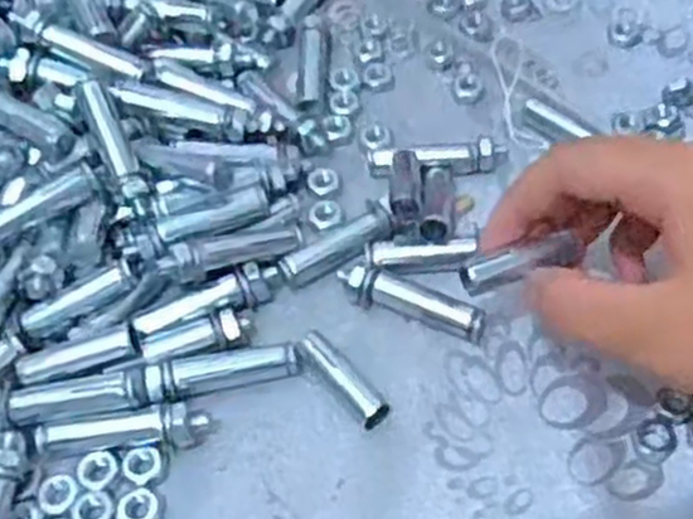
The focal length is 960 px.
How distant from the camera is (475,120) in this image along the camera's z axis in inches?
15.59

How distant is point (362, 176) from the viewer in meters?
0.388

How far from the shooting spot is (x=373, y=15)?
441 millimetres

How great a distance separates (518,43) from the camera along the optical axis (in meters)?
0.420

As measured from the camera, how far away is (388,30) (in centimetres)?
43.4

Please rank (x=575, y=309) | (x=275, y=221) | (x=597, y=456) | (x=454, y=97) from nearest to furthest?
(x=575, y=309) < (x=597, y=456) < (x=275, y=221) < (x=454, y=97)

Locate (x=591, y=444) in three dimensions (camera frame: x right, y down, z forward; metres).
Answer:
(0.081, 0.061, 0.316)

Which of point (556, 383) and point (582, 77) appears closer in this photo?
point (556, 383)

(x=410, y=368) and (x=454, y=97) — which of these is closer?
(x=410, y=368)

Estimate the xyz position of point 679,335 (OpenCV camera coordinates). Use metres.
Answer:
(0.094, 0.022, 0.267)

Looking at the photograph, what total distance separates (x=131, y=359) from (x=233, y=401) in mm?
38

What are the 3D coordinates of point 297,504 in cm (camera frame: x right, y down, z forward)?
(-1.5, 7.9, 31.3)

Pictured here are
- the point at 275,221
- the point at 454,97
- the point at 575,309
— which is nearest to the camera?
the point at 575,309

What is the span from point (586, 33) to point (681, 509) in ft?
0.727

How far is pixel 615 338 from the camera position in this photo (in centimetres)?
27.6

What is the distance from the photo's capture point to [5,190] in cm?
36.4

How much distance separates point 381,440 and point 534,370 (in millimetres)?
59

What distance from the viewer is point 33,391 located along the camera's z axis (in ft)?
1.081

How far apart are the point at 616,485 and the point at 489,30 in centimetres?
21.4

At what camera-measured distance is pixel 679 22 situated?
1.394 feet

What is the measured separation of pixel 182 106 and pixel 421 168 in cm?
9.7
